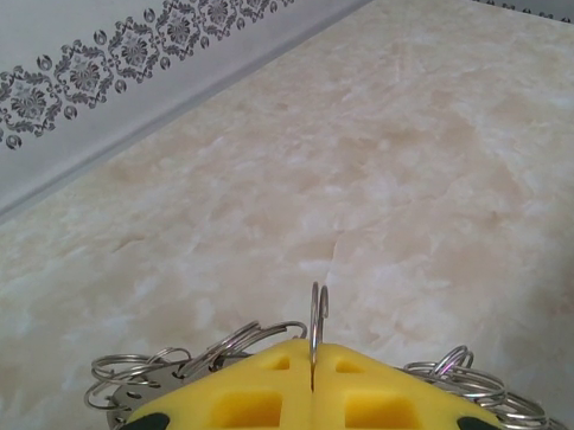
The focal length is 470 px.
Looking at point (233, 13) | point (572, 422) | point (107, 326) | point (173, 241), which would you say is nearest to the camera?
point (572, 422)

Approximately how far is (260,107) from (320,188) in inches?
6.08

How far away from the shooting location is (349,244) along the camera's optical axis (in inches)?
14.85

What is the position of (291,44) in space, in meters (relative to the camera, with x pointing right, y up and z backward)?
(0.006, 0.238, -0.642)

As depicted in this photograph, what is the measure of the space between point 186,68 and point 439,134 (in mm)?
305

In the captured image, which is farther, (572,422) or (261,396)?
(572,422)

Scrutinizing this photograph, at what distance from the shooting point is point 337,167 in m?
0.44

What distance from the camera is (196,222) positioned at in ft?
1.36

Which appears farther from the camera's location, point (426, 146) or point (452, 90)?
point (452, 90)

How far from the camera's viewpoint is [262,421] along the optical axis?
0.07 metres

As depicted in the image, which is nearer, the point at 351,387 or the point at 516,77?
the point at 351,387

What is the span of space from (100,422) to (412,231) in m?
0.26

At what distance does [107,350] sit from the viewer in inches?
13.28

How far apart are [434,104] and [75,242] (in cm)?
38.2

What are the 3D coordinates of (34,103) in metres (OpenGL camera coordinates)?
(-0.242, 0.107, -0.453)

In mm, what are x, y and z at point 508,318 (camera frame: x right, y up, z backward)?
(153, -71, -317)

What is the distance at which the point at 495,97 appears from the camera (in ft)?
1.62

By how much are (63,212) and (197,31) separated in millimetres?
260

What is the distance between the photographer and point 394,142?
45.9cm

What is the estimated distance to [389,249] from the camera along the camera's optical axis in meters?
0.37

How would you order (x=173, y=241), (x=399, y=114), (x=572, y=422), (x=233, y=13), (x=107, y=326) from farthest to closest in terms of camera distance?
(x=233, y=13) > (x=399, y=114) > (x=173, y=241) > (x=107, y=326) > (x=572, y=422)

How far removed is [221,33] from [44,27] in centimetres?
20.8

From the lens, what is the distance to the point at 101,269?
38.8 centimetres
